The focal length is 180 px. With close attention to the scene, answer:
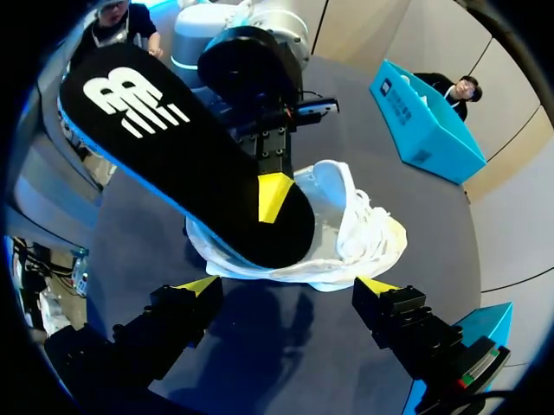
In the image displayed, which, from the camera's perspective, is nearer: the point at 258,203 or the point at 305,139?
the point at 258,203

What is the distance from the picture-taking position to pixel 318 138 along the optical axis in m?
0.342

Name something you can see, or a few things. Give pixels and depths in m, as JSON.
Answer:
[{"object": "insole", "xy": [174, 147], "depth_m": 0.068}]

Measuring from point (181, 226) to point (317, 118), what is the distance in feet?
0.755

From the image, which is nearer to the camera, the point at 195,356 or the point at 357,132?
the point at 195,356

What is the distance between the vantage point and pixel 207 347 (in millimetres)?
177

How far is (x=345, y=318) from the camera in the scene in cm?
22.2

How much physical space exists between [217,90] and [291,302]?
256mm

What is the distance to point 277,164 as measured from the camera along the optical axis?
0.132 metres

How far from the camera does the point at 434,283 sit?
0.861 feet

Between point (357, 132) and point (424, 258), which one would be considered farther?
point (357, 132)

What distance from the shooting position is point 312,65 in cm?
51.1

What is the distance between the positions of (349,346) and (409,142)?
1.425 ft

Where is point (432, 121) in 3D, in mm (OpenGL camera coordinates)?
(297, 189, -254)

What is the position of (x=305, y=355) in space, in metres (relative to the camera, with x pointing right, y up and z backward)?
(0.024, -0.198, -0.194)

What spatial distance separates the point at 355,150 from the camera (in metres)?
0.348

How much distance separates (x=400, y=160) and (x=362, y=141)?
0.359 ft

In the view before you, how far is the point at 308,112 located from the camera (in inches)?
5.60
